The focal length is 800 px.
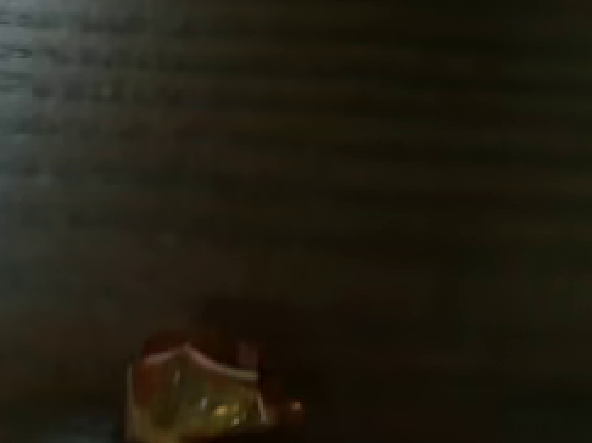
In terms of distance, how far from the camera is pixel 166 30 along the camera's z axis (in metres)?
0.085

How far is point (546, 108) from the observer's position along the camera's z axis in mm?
92

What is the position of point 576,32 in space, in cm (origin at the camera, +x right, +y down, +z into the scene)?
(2.9, -2.0, 9.0)

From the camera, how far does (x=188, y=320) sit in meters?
0.094

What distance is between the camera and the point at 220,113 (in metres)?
0.088

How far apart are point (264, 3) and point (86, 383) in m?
0.049

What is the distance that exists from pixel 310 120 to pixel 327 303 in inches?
0.84

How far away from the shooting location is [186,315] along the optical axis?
9.4 cm

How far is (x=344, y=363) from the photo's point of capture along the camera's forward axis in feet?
0.319

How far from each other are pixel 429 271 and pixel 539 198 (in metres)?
0.014

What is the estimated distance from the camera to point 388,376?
98mm

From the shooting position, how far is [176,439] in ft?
0.289

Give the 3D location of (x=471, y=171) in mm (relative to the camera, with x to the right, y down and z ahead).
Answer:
(19, -5, 93)

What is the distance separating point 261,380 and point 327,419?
0.015m

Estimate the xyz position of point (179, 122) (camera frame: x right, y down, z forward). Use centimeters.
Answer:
(-1.3, -1.1, 8.7)

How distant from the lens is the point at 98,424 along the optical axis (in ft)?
0.315
